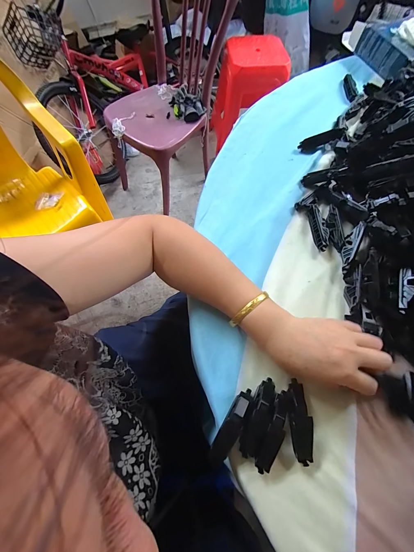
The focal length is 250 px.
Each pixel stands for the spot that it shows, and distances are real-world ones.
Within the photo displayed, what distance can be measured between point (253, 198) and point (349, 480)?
14.91 inches

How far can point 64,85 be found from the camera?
1.375m

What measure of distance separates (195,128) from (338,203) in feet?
3.144

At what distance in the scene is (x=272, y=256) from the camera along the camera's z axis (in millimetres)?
369

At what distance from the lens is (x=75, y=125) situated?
144.6 centimetres

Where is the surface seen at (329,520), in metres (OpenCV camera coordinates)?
(0.119, 0.238, 0.247)

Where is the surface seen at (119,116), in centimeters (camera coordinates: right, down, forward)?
(-39.6, -72.5, 115.4)

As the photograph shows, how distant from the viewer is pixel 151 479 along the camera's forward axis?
1.034 feet

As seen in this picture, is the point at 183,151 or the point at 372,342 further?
the point at 183,151

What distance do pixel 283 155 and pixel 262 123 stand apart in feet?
0.304

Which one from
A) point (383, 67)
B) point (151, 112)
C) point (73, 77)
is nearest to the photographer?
point (383, 67)

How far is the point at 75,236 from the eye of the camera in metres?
0.285

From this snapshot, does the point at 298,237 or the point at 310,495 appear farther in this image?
the point at 298,237

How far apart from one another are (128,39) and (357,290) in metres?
2.070

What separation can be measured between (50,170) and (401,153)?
119.7 cm

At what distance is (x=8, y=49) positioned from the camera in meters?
1.304

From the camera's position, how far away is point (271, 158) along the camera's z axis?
1.499ft

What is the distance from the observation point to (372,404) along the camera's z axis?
0.952 feet

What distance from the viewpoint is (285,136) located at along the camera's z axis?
1.590 feet

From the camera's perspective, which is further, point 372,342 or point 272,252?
point 272,252

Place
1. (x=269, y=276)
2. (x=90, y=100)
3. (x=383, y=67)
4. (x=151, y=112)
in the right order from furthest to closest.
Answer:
(x=90, y=100), (x=151, y=112), (x=383, y=67), (x=269, y=276)

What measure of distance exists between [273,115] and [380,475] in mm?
584

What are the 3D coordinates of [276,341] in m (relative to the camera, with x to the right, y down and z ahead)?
(0.074, 0.070, 0.270)
